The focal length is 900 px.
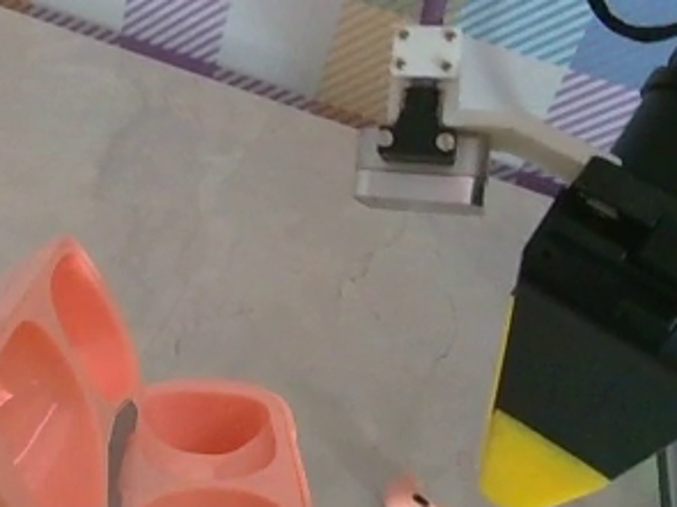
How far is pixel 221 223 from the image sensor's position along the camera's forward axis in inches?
21.42

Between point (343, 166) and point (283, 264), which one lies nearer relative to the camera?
point (283, 264)

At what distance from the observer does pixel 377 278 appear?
545mm

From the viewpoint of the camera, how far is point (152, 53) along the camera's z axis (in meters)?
0.77

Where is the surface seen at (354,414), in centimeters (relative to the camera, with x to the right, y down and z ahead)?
(0.7, 7.9, 44.3)

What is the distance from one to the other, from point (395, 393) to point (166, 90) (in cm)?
32.4

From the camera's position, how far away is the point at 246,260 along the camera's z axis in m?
0.52

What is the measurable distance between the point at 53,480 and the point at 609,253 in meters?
0.21

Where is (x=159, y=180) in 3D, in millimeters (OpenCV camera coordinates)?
(-114, -46, 564)

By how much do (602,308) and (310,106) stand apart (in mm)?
533

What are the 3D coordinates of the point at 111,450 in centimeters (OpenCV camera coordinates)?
(-2.3, 2.0, 9.0)

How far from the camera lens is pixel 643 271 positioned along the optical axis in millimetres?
253

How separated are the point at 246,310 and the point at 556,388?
25.4 cm

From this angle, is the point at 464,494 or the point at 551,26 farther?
the point at 551,26

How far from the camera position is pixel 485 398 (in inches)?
19.04

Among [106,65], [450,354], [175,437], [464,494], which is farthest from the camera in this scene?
[106,65]

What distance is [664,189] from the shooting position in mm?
270

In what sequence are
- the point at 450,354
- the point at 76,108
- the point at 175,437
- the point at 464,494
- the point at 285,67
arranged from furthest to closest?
the point at 285,67 → the point at 76,108 → the point at 450,354 → the point at 464,494 → the point at 175,437

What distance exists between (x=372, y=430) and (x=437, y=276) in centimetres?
15.2

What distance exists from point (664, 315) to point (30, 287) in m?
0.20

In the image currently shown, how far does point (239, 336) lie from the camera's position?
0.47 m

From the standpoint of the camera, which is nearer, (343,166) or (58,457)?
(58,457)

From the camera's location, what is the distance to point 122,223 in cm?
51.5
